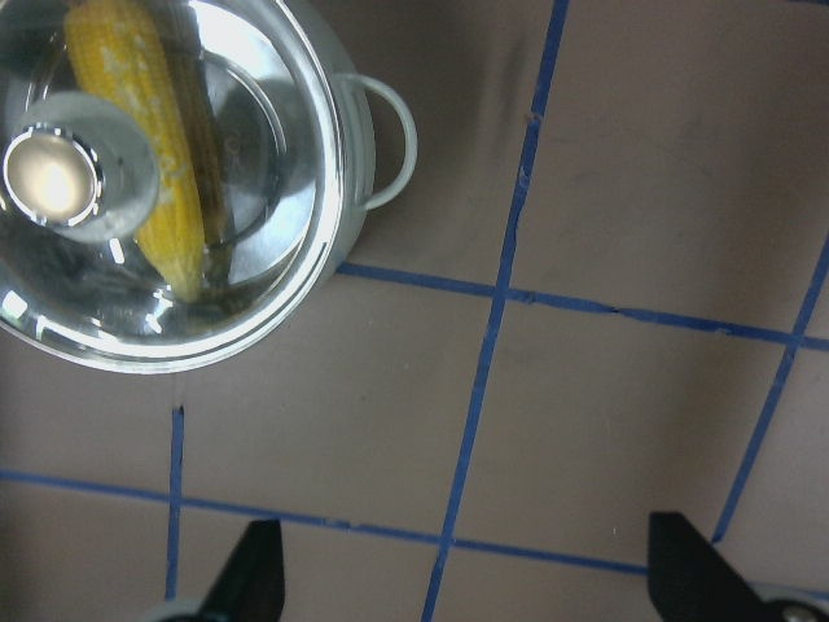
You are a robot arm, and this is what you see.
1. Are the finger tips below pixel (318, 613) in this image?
No.
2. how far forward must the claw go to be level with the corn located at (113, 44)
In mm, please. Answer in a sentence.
The approach-axis offset between the TCP and the corn located at (113, 44) is 196mm.
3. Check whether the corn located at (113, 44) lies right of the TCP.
no
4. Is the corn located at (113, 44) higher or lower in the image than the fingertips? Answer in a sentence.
The corn located at (113, 44) is higher in the image.
